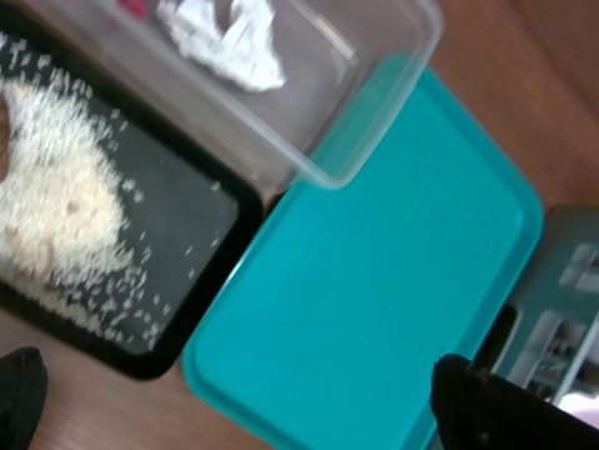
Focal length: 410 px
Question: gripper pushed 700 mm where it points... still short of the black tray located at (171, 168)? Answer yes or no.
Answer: No

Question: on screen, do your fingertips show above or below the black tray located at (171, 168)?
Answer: Below

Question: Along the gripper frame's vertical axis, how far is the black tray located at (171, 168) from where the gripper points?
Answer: 41 mm down

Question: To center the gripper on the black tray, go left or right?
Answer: Left

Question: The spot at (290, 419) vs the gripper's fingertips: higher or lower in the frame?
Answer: Lower

